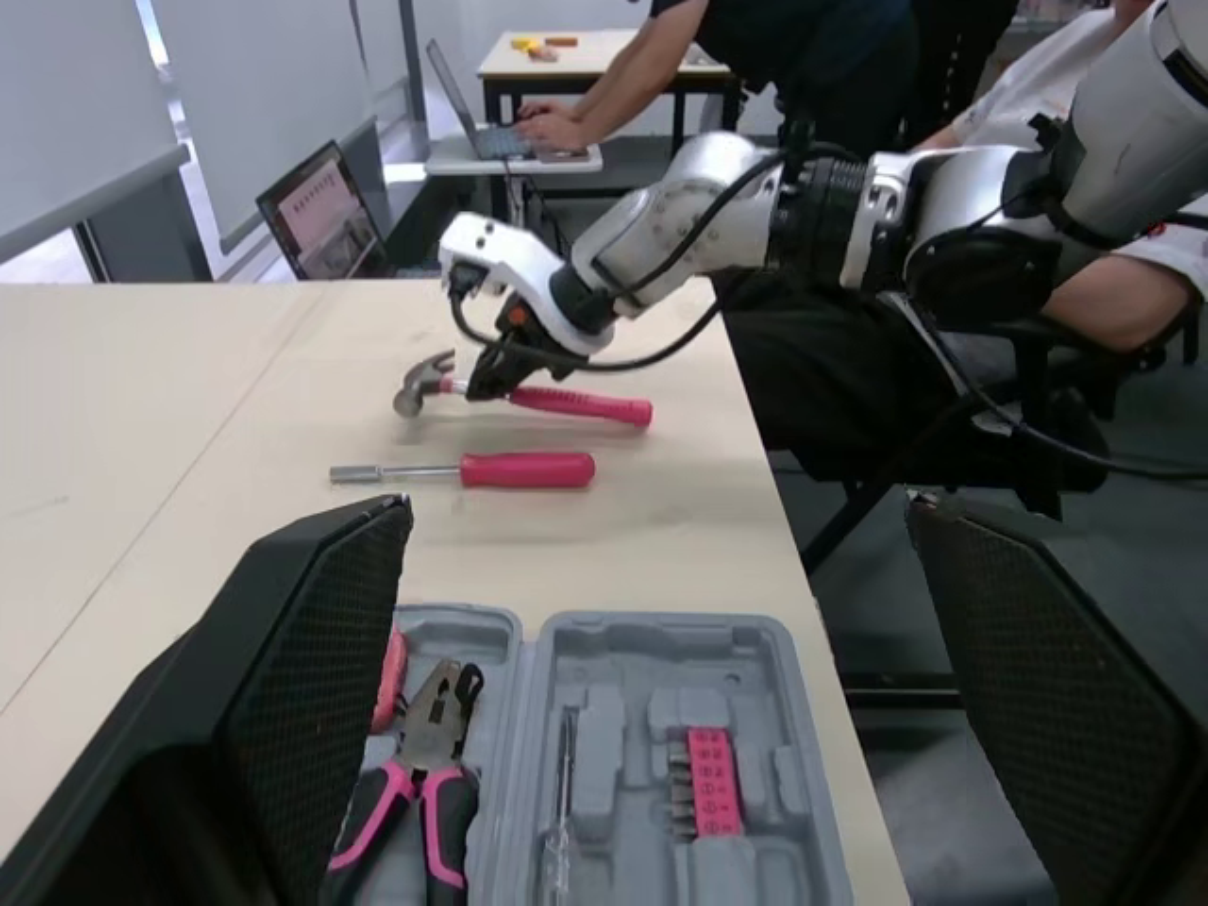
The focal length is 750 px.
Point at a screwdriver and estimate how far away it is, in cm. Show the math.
Position in the image: (510, 470)
Edge pixels: (331, 470), (593, 470)
Apparent span = 593 - 331 = 262 px
Actual span: about 17.2 cm
Distance from the camera = focal length * actual span / apparent span = 750 * 17.2 / 262 = 49.2 cm
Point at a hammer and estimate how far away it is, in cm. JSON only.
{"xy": [429, 376], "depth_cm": 53.3}
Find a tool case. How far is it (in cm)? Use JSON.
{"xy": [644, 678], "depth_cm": 34.6}
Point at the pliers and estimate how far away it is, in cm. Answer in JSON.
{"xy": [425, 772], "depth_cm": 29.2}
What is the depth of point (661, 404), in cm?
55.5
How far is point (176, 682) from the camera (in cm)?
6.0
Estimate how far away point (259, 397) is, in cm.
58.4
